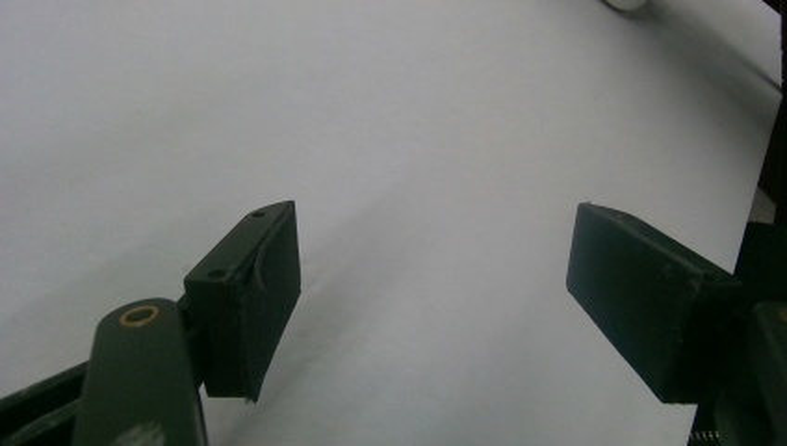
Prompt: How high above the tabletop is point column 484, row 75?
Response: 0.0 centimetres.

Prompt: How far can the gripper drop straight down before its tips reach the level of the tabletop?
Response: 4.9 centimetres.

